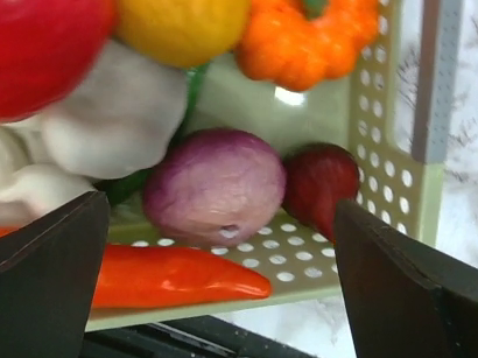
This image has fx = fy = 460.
For my lab report, what is the width of the purple onion at pixel (x=216, y=185) in millimetres?
Answer:
64 millimetres.
What's the range from the camera to the orange-red carrot at pixel (x=164, y=275) in millimetres?
Answer:
200 millimetres.
camera to the orange pumpkin at pixel (x=309, y=0) distance pls
Measure in millimetres.
Answer:
195 millimetres.
